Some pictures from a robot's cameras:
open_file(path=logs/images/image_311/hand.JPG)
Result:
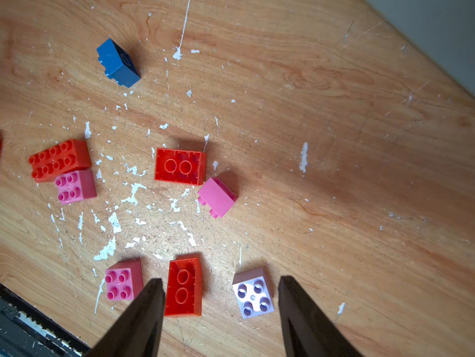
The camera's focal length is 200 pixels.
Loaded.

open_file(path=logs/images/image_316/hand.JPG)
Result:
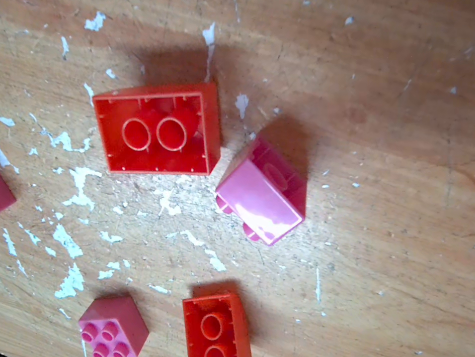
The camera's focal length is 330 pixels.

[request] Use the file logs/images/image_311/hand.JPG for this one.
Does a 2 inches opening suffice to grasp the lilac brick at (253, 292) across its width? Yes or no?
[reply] yes
